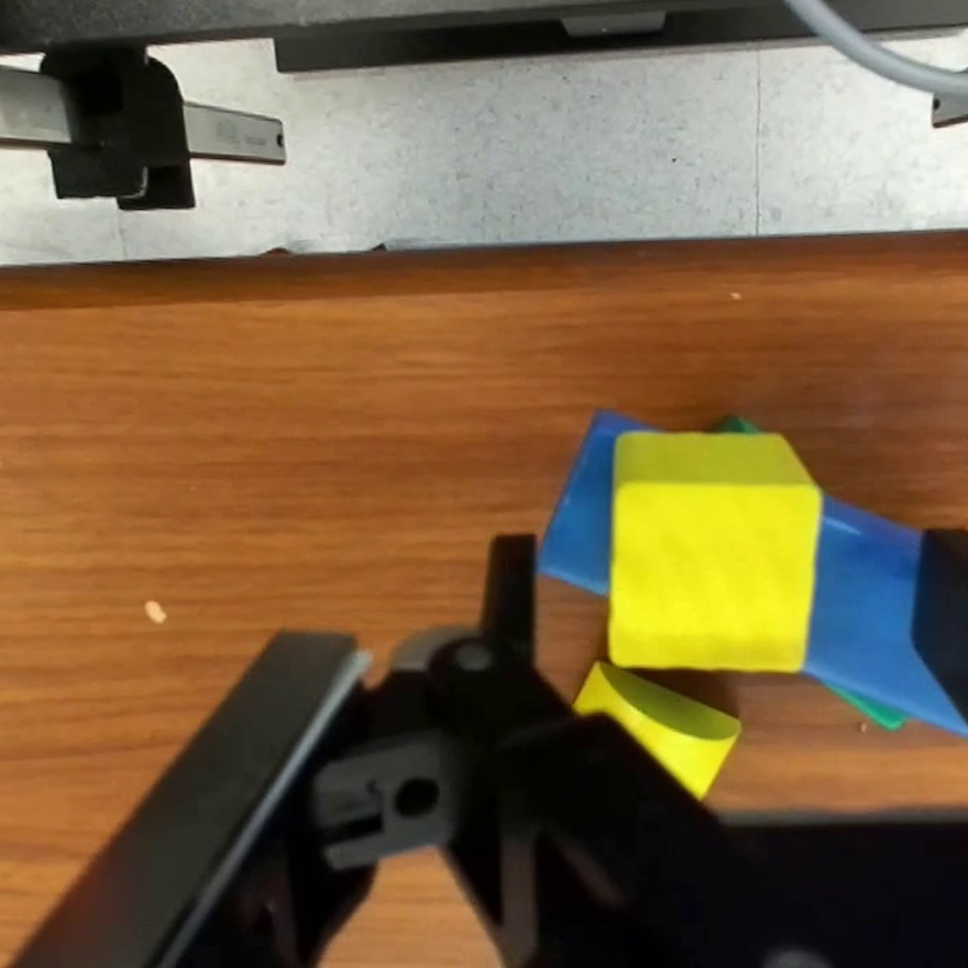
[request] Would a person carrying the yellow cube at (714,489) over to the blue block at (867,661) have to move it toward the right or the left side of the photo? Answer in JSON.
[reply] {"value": "right"}
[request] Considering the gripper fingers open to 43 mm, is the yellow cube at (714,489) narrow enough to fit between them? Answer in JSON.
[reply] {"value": true}
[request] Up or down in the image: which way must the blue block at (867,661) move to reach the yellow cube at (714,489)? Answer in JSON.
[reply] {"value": "up"}
